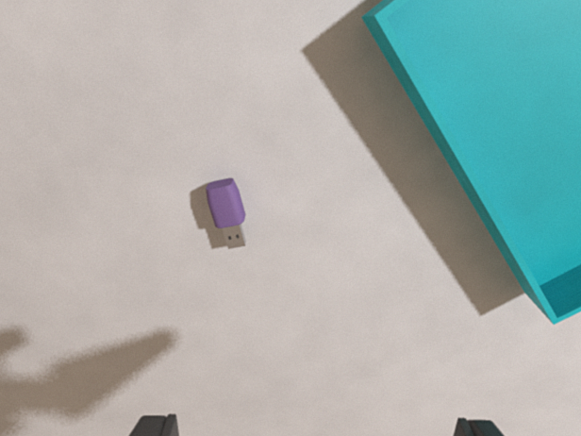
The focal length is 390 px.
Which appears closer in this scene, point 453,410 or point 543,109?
point 543,109

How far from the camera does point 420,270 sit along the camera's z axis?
196 mm

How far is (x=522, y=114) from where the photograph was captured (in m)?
0.159

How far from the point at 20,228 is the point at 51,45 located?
0.282 feet

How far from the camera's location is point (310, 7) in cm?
14.3

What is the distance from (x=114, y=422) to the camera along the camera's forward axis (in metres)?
0.242

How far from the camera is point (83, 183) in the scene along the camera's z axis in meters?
0.173

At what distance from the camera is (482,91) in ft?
0.508

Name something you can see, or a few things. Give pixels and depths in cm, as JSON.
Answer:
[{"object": "plug", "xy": [227, 210], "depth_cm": 16.7}]

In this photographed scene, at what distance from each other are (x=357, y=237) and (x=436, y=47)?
87 millimetres

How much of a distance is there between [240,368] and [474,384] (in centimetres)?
13.7

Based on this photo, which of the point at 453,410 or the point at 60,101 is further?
the point at 453,410

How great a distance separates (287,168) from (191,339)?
0.361 ft

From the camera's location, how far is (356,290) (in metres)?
0.201

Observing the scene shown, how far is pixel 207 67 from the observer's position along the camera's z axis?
5.99 inches

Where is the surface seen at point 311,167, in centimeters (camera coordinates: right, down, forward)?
(0.9, -2.2, 17.1)

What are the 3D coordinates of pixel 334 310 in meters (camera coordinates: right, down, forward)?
(0.023, 0.048, 0.206)
